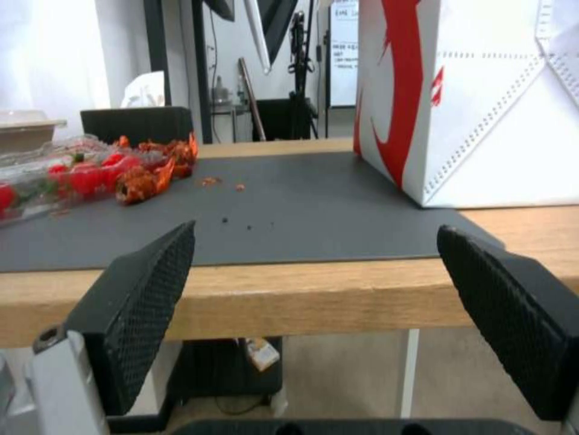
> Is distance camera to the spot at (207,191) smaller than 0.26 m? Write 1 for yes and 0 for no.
0
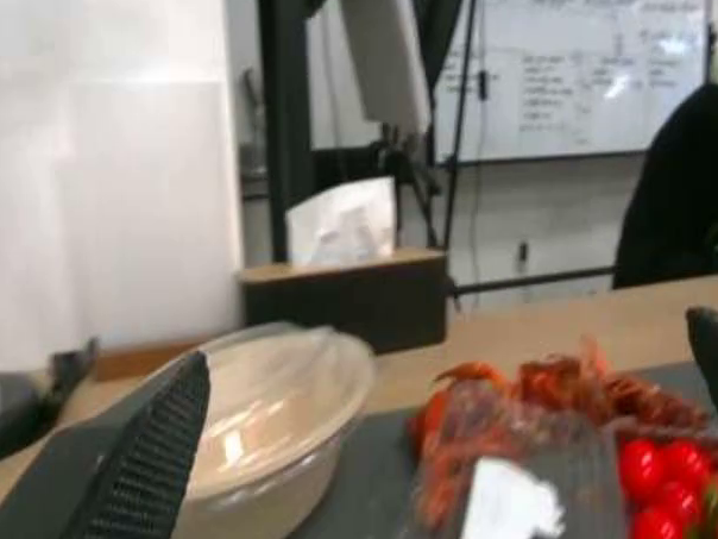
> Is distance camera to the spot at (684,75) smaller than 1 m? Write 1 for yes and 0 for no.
0
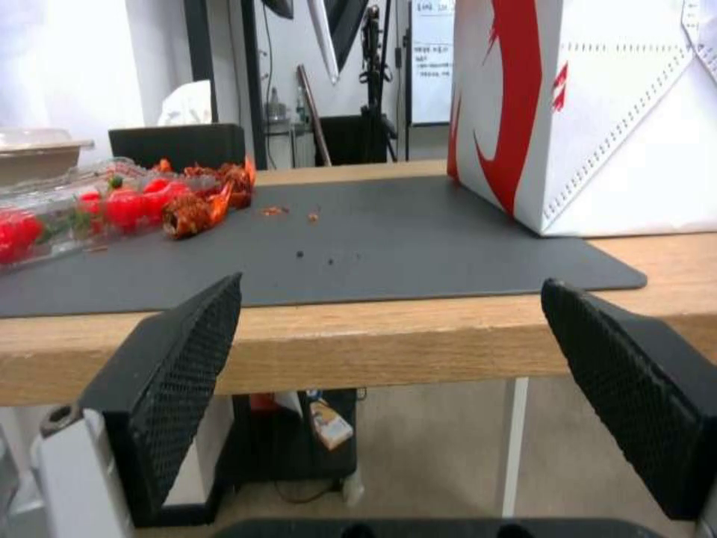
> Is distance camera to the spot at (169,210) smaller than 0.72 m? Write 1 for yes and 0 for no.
1
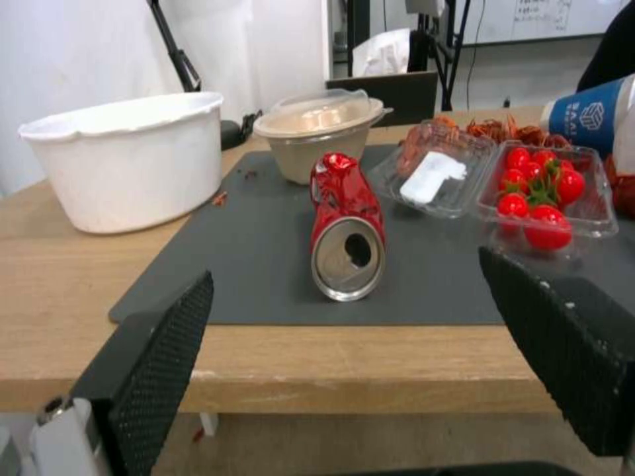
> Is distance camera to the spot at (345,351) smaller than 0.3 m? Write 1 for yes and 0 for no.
1
